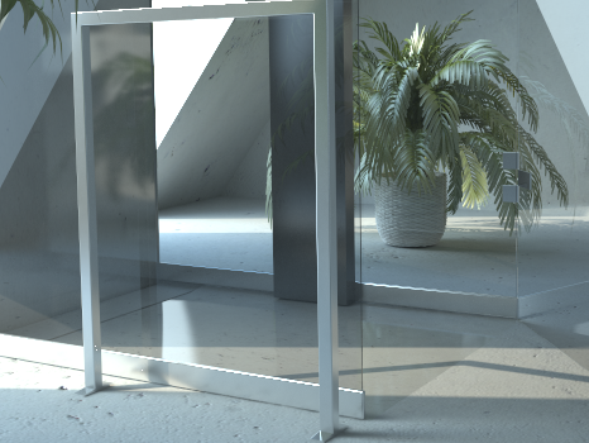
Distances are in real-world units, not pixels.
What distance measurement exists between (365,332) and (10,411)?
3.54 ft

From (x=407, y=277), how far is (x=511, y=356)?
0.58 metres

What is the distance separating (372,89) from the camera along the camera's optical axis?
335 cm

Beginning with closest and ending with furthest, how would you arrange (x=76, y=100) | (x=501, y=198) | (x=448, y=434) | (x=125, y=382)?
(x=448, y=434) → (x=76, y=100) → (x=125, y=382) → (x=501, y=198)

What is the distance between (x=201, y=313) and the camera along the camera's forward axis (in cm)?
253

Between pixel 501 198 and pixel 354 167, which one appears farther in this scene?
pixel 501 198

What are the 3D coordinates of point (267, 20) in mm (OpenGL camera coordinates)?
(-57, 421, -2349)

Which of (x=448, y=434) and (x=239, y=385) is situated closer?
(x=448, y=434)

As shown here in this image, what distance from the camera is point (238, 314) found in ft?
8.15

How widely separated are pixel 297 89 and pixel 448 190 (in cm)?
106

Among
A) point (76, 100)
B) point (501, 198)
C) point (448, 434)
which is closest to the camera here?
point (448, 434)

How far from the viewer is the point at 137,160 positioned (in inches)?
101

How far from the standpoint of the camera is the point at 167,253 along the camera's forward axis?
2.55 meters

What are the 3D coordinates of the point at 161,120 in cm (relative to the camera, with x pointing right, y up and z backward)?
(-30, 23, -251)

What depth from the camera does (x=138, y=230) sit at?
258 cm

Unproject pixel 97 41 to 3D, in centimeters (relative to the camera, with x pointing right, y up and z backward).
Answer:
(-46, 42, -257)

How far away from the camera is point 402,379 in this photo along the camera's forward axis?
2.67 metres

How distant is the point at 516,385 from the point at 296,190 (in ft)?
2.29

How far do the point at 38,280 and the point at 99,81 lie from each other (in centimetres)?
54

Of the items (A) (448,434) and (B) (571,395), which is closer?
(A) (448,434)

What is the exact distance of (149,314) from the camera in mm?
2602

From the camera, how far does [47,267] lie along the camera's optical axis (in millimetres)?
2735

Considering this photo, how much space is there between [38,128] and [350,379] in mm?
975
